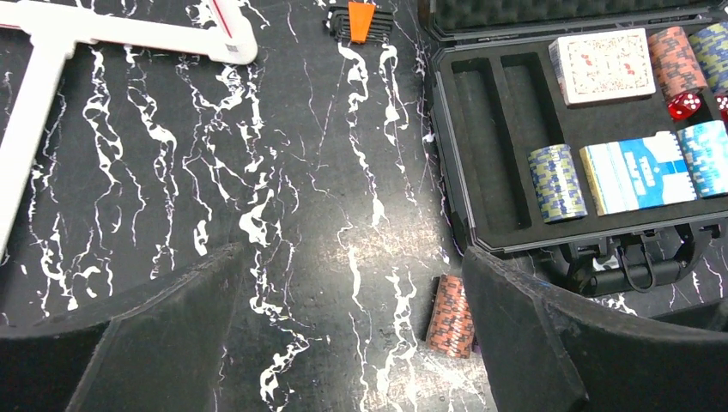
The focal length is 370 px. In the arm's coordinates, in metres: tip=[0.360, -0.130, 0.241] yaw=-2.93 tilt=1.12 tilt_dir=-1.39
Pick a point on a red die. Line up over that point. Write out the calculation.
Red die: at (683, 105)
Where the gripper would land: (341, 282)
Error right in the picture ≈ 0.324 m
Error up in the picture ≈ 0.163 m
Picture right, in the arm's axes = (cos(yaw), sin(yaw)) = (cos(-2.93), sin(-2.93)) = (-0.978, -0.210)
Picture up, in the arm's axes = (-sin(yaw), cos(yaw)) = (0.210, -0.978)
Move = error right × picture right + error up × picture up = 0.324 × (-0.978, -0.210) + 0.163 × (0.210, -0.978) = (-0.283, -0.227) m
New position = tip + move = (0.360, -0.130) + (-0.283, -0.227) = (0.077, -0.357) m
Distance to move = √((-0.283)² + (-0.227)²) = 0.363 m
Lined up already (within 0.02 m)? 0.363 ≥ 0.02, so no
